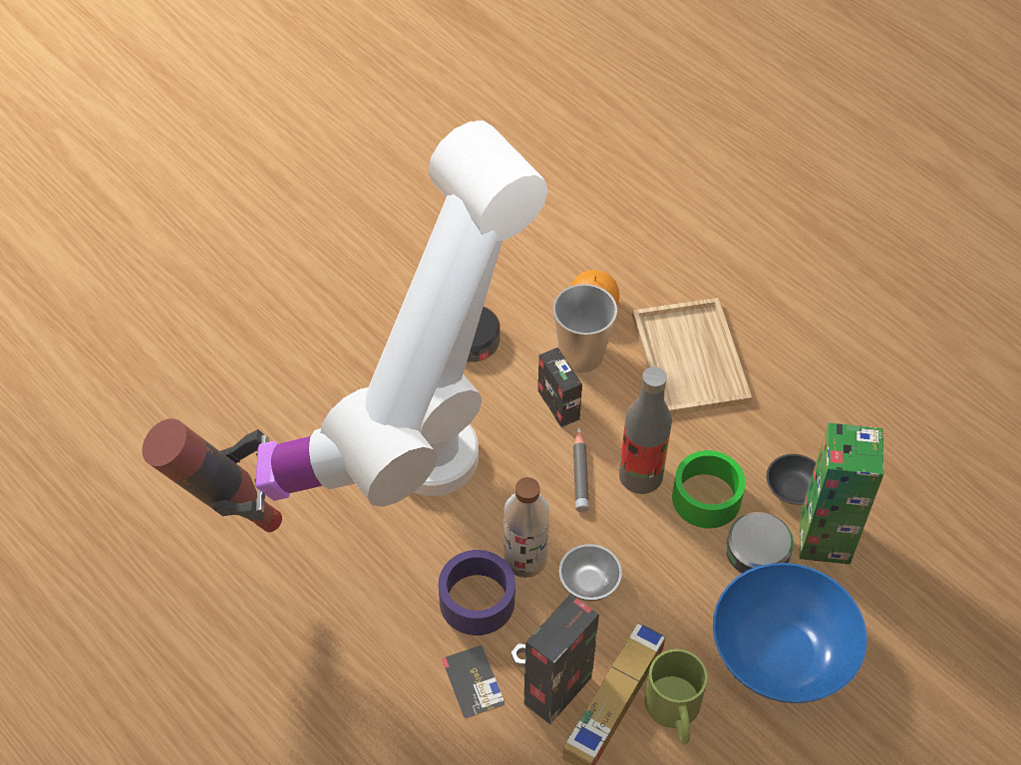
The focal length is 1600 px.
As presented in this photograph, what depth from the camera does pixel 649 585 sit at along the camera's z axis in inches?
81.49

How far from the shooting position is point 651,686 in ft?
6.27

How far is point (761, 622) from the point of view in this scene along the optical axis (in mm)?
2034

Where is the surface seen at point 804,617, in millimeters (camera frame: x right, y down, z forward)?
(375, 300, 2036)

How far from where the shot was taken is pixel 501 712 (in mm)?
1966

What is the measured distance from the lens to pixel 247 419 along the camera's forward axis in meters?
2.21

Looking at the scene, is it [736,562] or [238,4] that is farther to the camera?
[238,4]

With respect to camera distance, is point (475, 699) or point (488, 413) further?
point (488, 413)

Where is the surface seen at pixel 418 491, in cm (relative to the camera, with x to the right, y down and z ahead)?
(-12.3, 14.6, 213.7)

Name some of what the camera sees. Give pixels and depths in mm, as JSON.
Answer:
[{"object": "mug", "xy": [675, 690], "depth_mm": 1980}]

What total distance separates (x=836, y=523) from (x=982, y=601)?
23.1cm

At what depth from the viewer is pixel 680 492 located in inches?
82.49

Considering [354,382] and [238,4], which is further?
[238,4]

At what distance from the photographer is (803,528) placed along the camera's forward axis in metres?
2.08

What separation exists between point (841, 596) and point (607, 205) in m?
0.75

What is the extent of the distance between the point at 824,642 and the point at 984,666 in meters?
0.20

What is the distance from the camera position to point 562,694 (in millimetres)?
1924

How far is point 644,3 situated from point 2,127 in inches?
42.41
